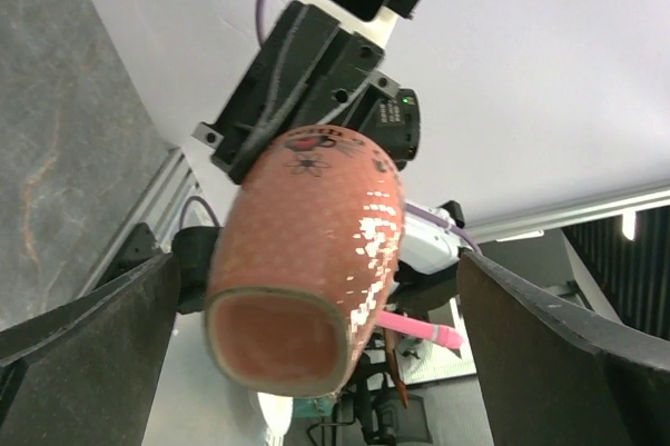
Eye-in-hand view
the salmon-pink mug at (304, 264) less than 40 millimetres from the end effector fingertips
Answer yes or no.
yes

